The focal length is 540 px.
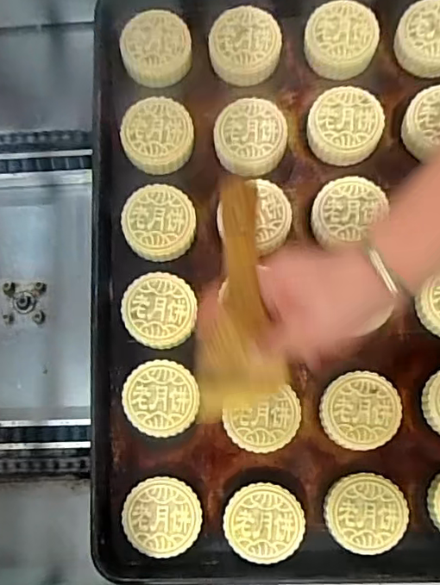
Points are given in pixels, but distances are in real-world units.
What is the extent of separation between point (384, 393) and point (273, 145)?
26.4 centimetres

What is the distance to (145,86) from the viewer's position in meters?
0.60

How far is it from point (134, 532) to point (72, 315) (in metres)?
0.24

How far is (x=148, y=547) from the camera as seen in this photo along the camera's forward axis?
45.2cm

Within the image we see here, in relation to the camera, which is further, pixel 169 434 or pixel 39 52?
pixel 39 52

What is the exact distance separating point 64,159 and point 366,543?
48.5 cm

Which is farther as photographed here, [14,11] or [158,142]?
[14,11]

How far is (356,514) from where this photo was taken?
456mm

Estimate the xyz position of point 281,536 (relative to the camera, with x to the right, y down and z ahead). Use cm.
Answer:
(5.5, 21.9, 45.1)

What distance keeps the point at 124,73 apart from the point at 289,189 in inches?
8.56

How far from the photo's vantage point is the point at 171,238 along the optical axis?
21.22 inches

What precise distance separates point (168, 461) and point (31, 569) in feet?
0.63

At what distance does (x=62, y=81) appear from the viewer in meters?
0.71

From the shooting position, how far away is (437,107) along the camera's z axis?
22.27 inches

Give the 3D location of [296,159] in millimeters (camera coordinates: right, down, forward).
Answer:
(77, -129, 584)

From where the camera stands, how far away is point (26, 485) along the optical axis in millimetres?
521

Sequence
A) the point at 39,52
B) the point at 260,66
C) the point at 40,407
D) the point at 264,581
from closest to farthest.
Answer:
the point at 264,581 < the point at 40,407 < the point at 260,66 < the point at 39,52

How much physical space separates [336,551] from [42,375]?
1.112 ft

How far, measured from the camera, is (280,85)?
0.62 meters

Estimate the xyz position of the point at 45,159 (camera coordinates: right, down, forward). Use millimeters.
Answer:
(-185, -133, 596)

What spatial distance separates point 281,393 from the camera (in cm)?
49.3

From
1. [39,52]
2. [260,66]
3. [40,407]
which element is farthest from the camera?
[39,52]

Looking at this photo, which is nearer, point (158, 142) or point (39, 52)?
point (158, 142)
